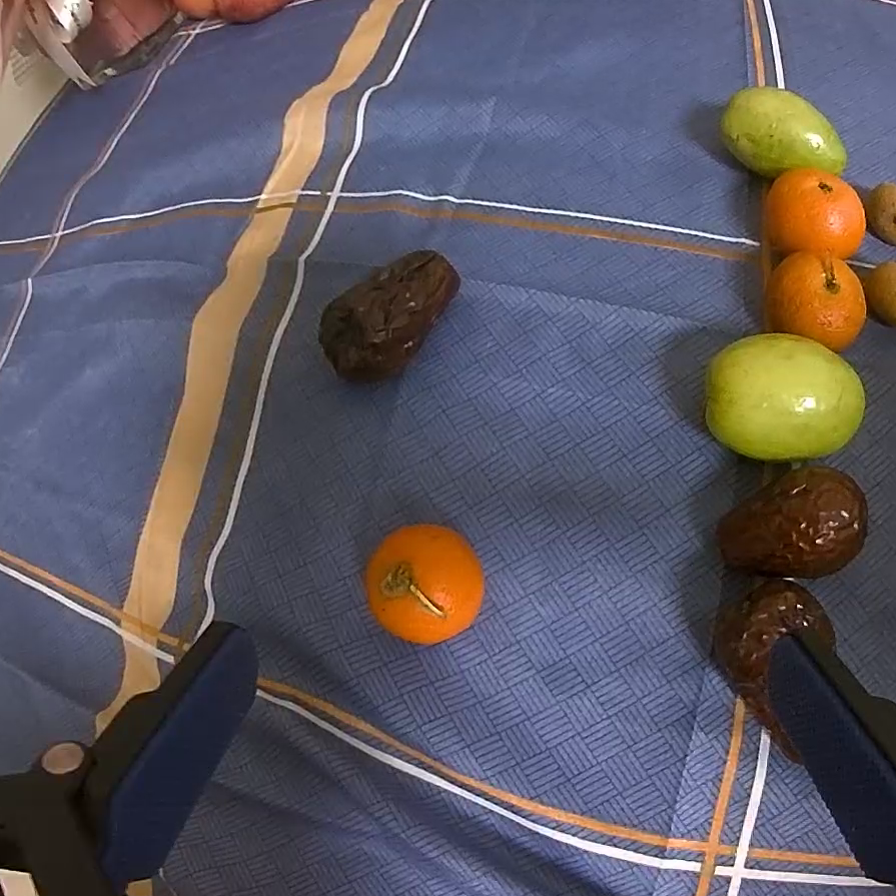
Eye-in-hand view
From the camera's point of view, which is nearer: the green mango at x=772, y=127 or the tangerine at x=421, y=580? The tangerine
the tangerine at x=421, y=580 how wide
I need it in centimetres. Roughly 3.5 centimeters
